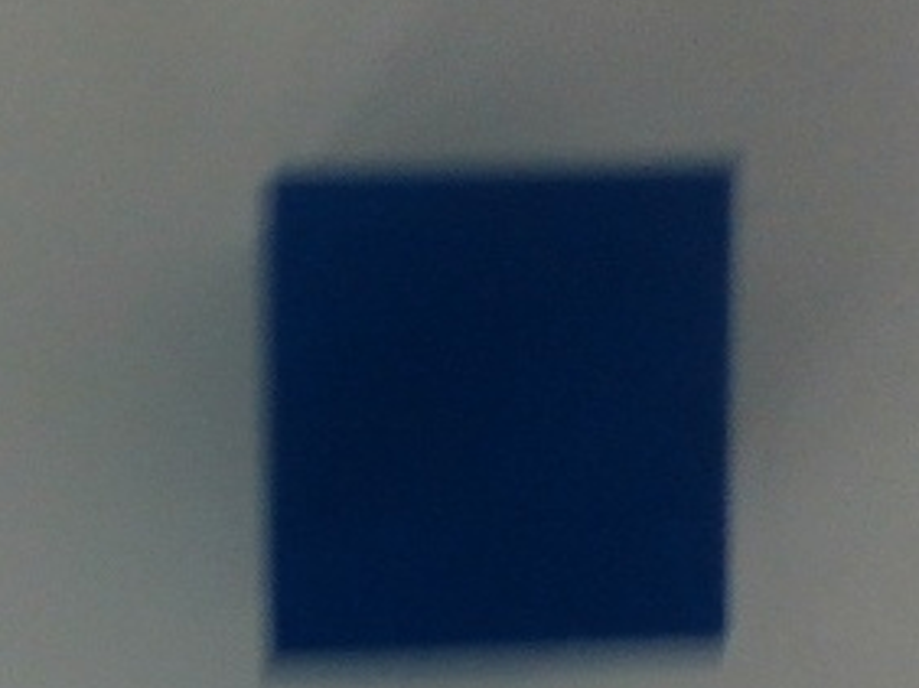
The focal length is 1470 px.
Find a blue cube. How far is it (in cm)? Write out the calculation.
Pixel: (506, 418)
Edges: (268, 415), (728, 415)
Span in the image = 728 - 268 = 460 px
Physical span: about 4.9 cm
Distance = focal length * physical span / span in the image = 1470 * 4.9 / 460 = 15.7 cm
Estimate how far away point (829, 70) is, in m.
0.204
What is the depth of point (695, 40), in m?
0.202
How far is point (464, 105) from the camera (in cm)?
20.1
